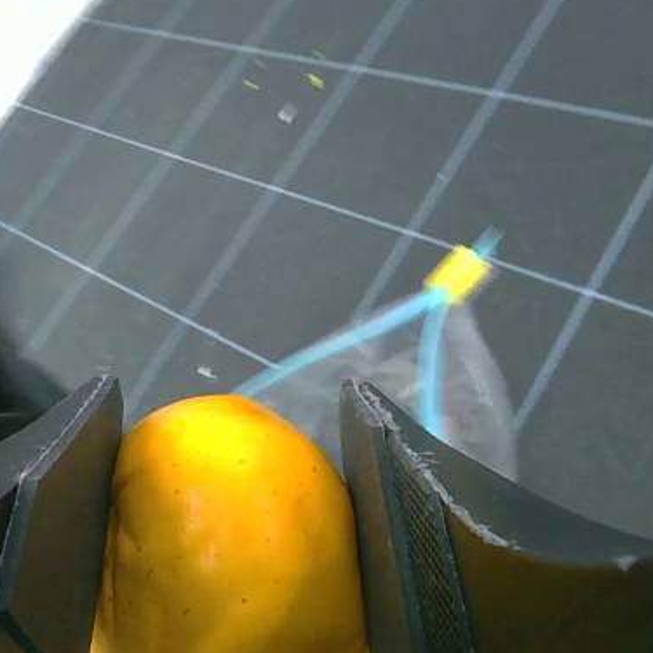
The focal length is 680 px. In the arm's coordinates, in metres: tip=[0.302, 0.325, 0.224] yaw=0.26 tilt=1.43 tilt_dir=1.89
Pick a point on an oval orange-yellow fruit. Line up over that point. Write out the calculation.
Oval orange-yellow fruit: at (228, 566)
Spot straight below the gripper: (231, 403)
Error right in the image ≈ 0.007 m
Error up in the image ≈ -0.038 m
Image right, in the arm's axes = (cos(yaw), sin(yaw)) = (cos(0.26), sin(0.26)) = (0.966, 0.257)
Image up, in the arm's axes = (-sin(yaw), cos(yaw)) = (-0.257, 0.966)
Move = error right · image right + error up · image up = 0.007 · (0.966, 0.257) + (-0.038) · (-0.257, 0.966) = (0.017, -0.035) m
Goal = tip + move = (0.302, 0.325) + (0.017, -0.035) = (0.319, 0.290) m
Distance to move = √(0.017² + (-0.035)²) = 0.039 m
Lined up before the move (within 0.02 m)? 0.039 ≥ 0.02, so no
